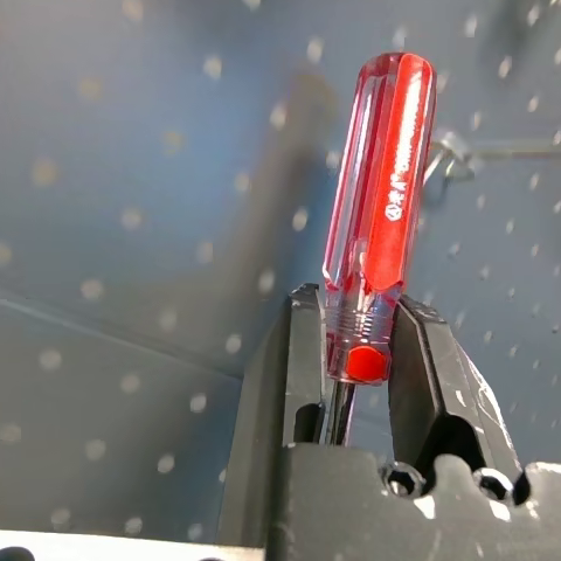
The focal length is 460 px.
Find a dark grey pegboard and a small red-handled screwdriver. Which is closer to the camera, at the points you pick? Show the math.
Dark grey pegboard: at (126, 175), depth ~ 14.4 cm
Small red-handled screwdriver: at (381, 199), depth ~ 16.8 cm
Compare the depths: 14.4 < 16.8
Answer: dark grey pegboard
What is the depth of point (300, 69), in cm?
16.7
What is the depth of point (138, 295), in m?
0.150
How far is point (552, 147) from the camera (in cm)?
24.1
